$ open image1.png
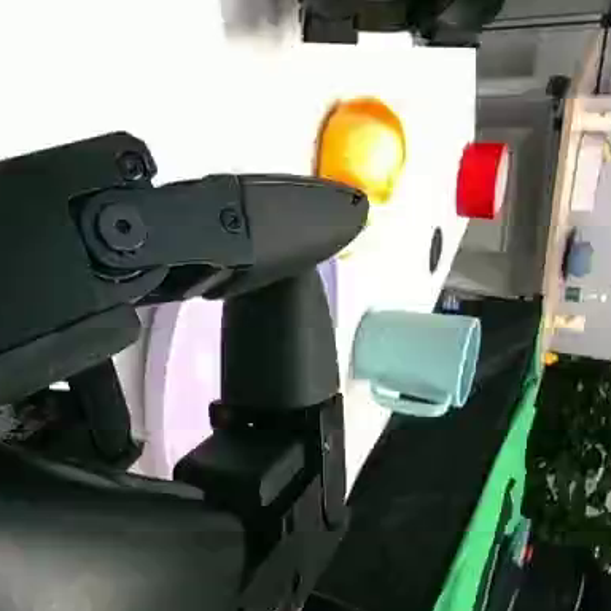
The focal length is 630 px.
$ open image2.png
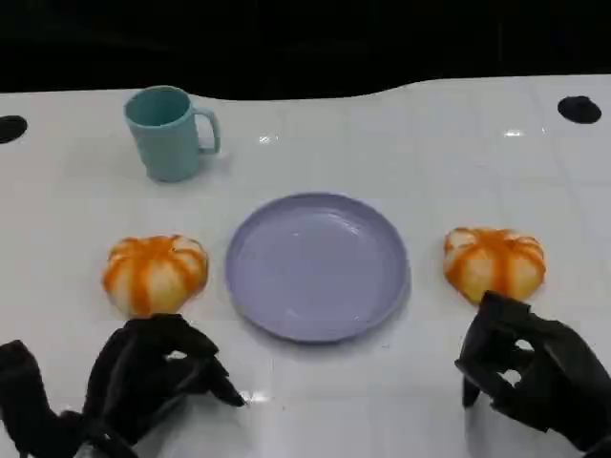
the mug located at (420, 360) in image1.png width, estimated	4.3 inches
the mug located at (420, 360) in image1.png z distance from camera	20.5 inches
